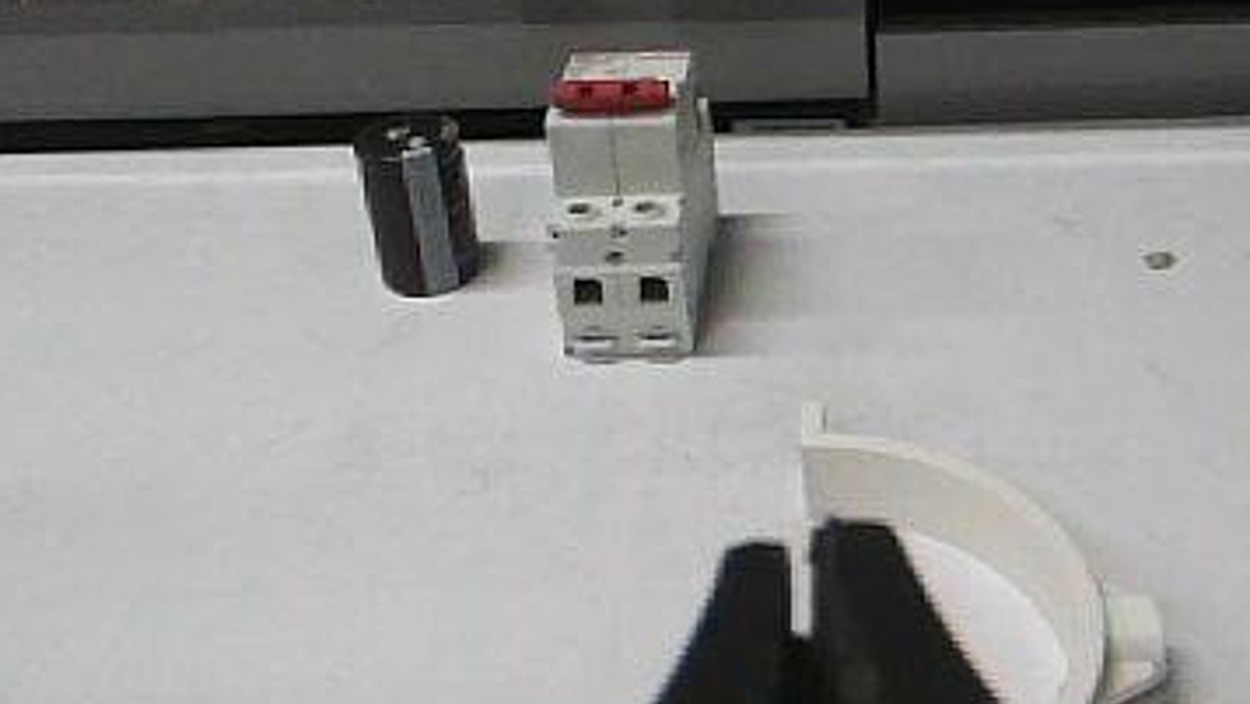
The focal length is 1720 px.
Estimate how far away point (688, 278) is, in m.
0.464
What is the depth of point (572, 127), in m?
0.453
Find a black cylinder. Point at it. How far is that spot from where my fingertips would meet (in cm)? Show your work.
Where the fingertips would meet: pixel (834, 671), depth ≈ 11.7 cm
Black cylinder: pixel (407, 152), depth ≈ 48.7 cm
Ahead = object depth − fingertip depth = 48.7 − 11.7 = 37.0 cm
Right of the fingertips ≈ -11.1 cm
Down from the fingertips ≈ -4.5 cm
Total distance = √(ahead² + right² + down²) = √(37.0² + (-11.1)² + (-4.5)²) = 38.9 cm
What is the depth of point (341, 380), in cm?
47.0
